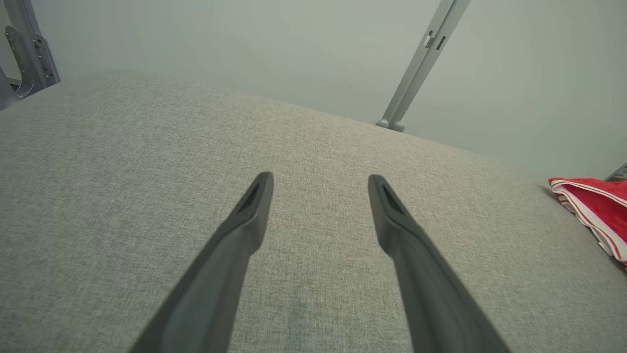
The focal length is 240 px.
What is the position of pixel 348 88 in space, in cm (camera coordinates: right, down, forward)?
(9.4, -21.7, 63.9)

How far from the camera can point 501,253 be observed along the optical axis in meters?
0.228

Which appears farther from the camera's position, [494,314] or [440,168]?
[440,168]

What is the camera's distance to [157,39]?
0.539 m

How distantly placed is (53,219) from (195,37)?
532 mm

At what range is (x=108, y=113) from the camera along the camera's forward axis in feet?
0.751

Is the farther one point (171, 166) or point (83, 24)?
point (83, 24)

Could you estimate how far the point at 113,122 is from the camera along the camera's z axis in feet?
0.727

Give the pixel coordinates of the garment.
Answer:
[595, 208]

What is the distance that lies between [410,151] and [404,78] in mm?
380

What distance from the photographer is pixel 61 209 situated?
15.0cm

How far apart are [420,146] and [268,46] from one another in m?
0.424

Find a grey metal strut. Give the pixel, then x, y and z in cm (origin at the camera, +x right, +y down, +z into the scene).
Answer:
(421, 64), at (27.8, -27.1, 61.0)

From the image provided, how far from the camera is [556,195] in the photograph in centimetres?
36.0

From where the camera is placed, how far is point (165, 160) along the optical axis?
20.3 centimetres

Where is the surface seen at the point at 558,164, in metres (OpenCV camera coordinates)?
(0.858, -0.019, 0.804)

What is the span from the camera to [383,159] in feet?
0.971

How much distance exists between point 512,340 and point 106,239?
0.288 meters

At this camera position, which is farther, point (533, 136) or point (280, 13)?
point (533, 136)
